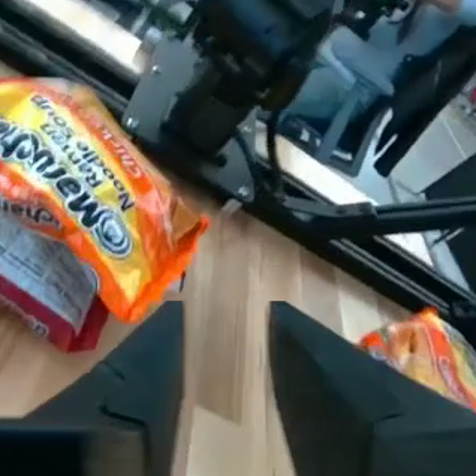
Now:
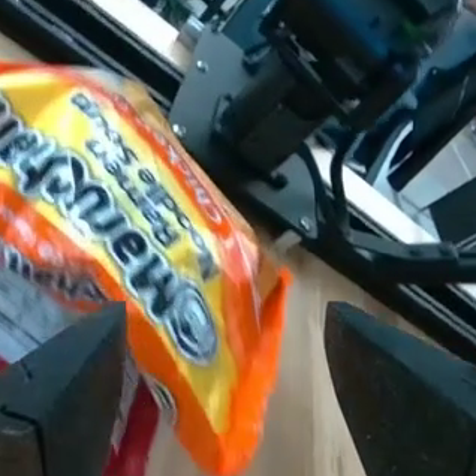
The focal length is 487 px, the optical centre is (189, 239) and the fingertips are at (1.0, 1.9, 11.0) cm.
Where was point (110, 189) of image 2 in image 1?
[55, 153]
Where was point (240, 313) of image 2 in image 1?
[153, 232]
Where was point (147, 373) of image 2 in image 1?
[80, 260]
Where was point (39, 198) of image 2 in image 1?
[12, 160]
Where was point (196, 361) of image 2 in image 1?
[114, 255]
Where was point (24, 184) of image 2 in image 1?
[2, 153]
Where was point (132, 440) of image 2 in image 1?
[90, 326]
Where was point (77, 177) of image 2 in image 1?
[34, 146]
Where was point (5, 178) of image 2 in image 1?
out of view
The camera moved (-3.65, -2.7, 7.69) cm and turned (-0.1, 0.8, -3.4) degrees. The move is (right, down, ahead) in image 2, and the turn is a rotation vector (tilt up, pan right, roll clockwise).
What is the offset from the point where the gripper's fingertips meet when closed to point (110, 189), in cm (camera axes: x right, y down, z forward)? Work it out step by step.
In image 1: (55, 153)
Lens distortion: small
With the camera's turn undone = (55, 153) rotated by (0.1, -0.8, 3.4) degrees = (53, 144)
Shift in x = 53 - 110 = -57 px
Pixels from centre = 53 - 189 = -136 px
Depth = (focal length · move right - pixels from centre · move ahead) / shift = (487 · (-3.65) - (-136) · 7.69) / (-57) = (-1777.55 - (-1045.84)) / (-57) = -731.71 / (-57) = 12.8 cm
Right of the camera = (x - centre x) · depth / focal length = (110 - 189) · 12.8 / 487 = -2.1 cm
Down from the camera = (y - centre y) · depth / focal length = (189 - 239) · 12.8 / 487 = -1.3 cm
From the fingertips = (right, down, depth) - fingertips = (-2.1, -1.3, 12.8) - (1.0, 1.9, 11.0) = (-3.1, -3.2, 1.8) cm
Between the fingers? no
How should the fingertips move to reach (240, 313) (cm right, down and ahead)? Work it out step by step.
In image 1: (153, 232)
Lens distortion: small
With the camera's turn undone = (153, 232) rotated by (0.1, -0.8, 3.4) degrees = (147, 229)
Shift in x = 147 - 240 = -93 px
Pixels from centre = 147 - 189 = -42 px
Depth = (focal length · move right - pixels from centre · move ahead) / shift = (487 · (-3.65) - (-42) · 7.69) / (-93) = (-1777.55 - (-322.98)) / (-93) = -1454.57 / (-93) = 15.6 cm
Right of the camera = (x - centre x) · depth / focal length = (240 - 189) · 15.6 / 487 = 1.6 cm
Down from the camera = (y - centre y) · depth / focal length = (313 - 239) · 15.6 / 487 = 2.4 cm
From the fingertips = (right, down, depth) - fingertips = (1.6, 2.4, 15.6) - (1.0, 1.9, 11.0) = (0.6, 0.5, 4.6) cm
Between the fingers? no
